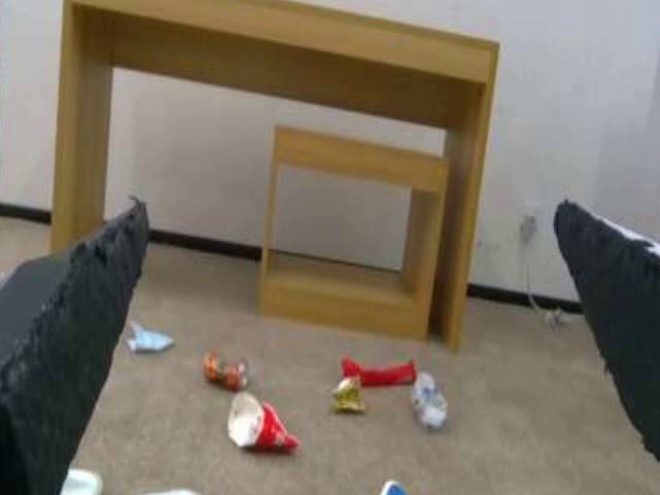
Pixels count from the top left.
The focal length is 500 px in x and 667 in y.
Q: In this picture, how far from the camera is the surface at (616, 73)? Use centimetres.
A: 220.2 cm
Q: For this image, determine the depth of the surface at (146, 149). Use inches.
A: 82.6 in
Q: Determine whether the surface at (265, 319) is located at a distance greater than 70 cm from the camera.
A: yes
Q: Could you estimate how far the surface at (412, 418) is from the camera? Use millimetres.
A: 1216 mm
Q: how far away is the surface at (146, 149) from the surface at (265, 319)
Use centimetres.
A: 89.9 cm
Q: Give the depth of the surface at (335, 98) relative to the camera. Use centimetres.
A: 185.1 cm
